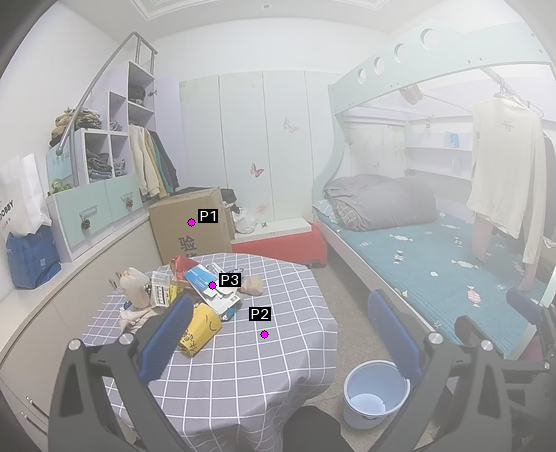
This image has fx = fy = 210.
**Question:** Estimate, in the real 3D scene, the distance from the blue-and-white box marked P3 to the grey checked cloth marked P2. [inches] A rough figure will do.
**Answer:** 6 inches

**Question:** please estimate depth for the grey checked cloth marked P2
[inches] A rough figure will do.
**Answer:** 13 inches

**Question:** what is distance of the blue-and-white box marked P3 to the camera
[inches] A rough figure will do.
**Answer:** 16 inches

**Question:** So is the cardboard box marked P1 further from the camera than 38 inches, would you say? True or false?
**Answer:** true

